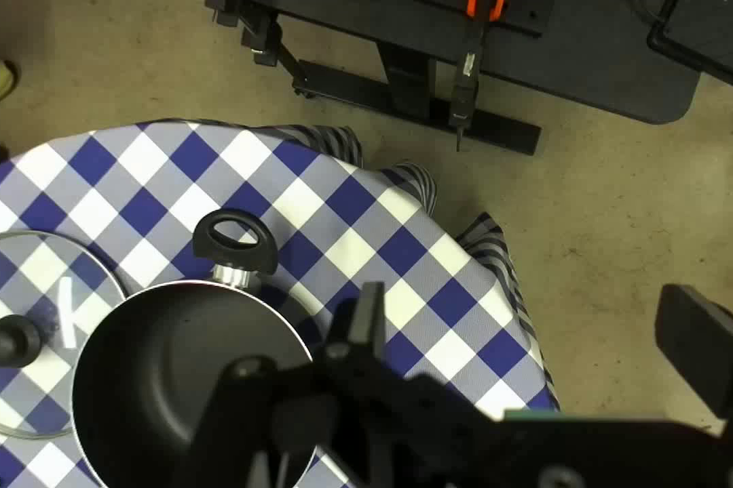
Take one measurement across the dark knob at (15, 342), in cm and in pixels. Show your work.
Actual size ≈ 5.5 cm
Edges: (15, 315), (15, 367)
Size in the image = 367 - 315 = 52 px
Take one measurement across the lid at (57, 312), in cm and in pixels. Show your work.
Actual size ≈ 23.5 cm
Edges: (57, 236), (57, 436)
Size in the image = 436 - 236 = 200 px
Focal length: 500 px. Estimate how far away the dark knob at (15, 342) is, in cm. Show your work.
Depth = focal length × actual size / size in the image = 500 × 5.5 / 52 = 52.9 cm
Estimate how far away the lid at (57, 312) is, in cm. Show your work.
Depth = focal length × actual size / size in the image = 500 × 23.5 / 200 = 58.8 cm
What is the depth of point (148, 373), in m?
0.561
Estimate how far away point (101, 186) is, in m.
0.566
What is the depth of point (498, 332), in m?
0.563
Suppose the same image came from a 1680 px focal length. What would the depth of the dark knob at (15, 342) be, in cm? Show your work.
Depth = focal length × actual size / size in the image = 1680 × 5.5 / 52 = 177.7 cm
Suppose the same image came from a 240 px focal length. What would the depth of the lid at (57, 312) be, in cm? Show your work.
Depth = focal length × actual size / size in the image = 240 × 23.5 / 200 = 28.2 cm
